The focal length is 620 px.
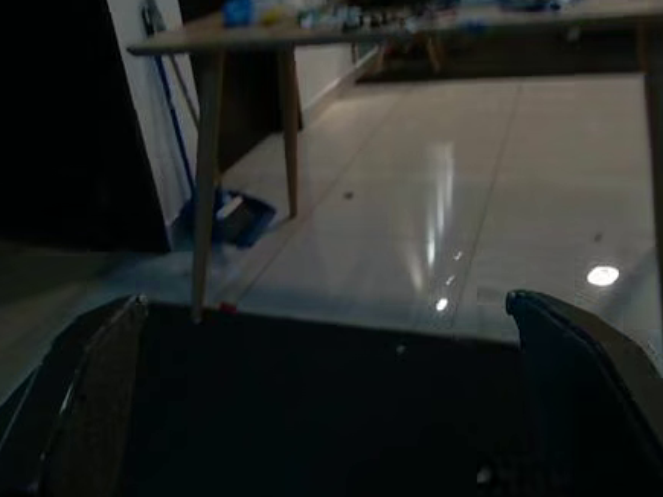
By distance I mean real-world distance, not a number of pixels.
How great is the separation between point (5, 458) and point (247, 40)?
1.147 m

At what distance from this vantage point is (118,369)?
0.093 meters

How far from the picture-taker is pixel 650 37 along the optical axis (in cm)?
100.0

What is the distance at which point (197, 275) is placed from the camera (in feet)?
5.016

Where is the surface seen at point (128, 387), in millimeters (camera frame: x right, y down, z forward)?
(-34, 23, 103)

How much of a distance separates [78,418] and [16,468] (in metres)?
0.012

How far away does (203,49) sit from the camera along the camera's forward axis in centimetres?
116.9

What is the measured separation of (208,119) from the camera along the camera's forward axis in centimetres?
137.7

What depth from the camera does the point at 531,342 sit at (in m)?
0.104

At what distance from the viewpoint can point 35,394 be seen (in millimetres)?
75

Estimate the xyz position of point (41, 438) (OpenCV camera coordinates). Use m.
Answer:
(-0.033, 0.022, 0.069)

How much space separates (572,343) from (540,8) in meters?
1.075

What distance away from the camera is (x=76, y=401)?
0.077 metres

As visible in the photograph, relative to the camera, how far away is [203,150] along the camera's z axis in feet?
4.620

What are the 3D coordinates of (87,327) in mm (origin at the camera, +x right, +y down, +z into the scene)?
(-37, 12, 91)
